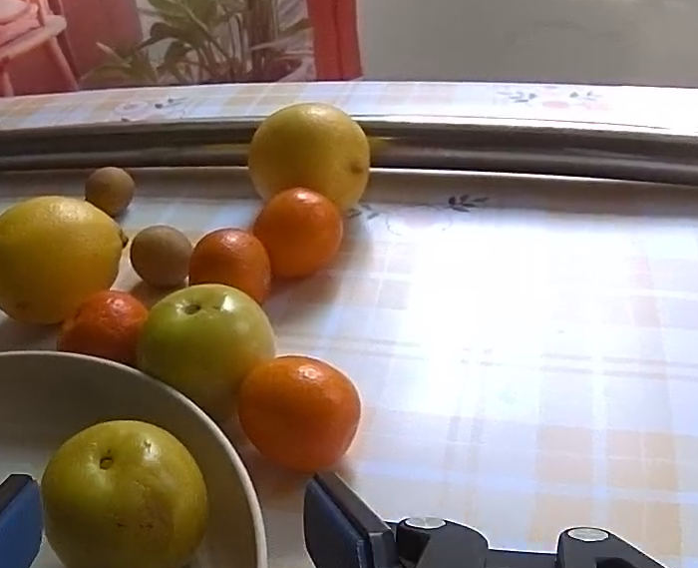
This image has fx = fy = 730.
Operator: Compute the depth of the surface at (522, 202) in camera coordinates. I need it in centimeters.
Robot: Roughly 36.0 centimeters
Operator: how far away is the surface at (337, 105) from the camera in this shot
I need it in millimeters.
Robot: Roughly 483 millimeters
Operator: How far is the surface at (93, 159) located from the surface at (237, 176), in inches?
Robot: Roughly 3.6 inches
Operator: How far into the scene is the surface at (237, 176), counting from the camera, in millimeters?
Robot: Roughly 409 millimeters
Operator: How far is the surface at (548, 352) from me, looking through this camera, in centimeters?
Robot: Roughly 27.4 centimeters
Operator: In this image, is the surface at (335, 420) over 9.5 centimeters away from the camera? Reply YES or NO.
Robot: YES
